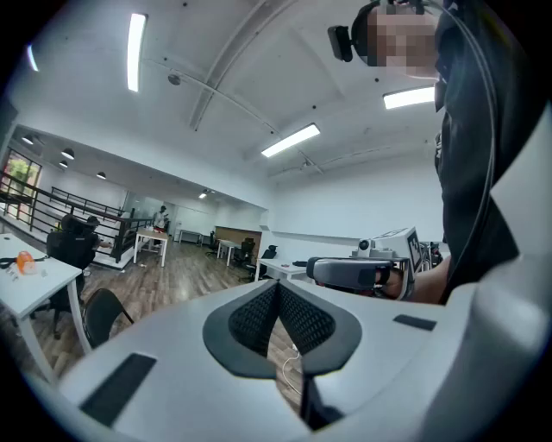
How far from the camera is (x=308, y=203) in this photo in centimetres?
321.0

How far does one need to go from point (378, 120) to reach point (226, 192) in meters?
3.448

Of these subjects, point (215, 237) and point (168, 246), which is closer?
point (168, 246)

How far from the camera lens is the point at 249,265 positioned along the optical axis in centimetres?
312.2

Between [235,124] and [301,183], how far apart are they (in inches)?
86.19

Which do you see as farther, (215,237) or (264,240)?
(215,237)

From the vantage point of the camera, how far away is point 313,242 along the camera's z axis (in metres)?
2.966

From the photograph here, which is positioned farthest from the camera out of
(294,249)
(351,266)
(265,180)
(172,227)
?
(172,227)

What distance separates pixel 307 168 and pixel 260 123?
1.551 metres

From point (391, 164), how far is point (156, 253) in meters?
6.606

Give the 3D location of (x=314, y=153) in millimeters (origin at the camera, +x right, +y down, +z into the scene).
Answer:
(861, -1449, 2705)

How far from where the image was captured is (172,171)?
2.217 meters

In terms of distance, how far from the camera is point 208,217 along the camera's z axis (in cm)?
600.1

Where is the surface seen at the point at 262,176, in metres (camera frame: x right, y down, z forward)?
(-0.419, -1.261, 3.902)

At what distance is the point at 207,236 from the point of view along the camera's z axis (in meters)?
6.140

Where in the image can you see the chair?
(102, 312)

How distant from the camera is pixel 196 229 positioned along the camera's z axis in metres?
5.673

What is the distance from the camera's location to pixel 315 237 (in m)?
2.964
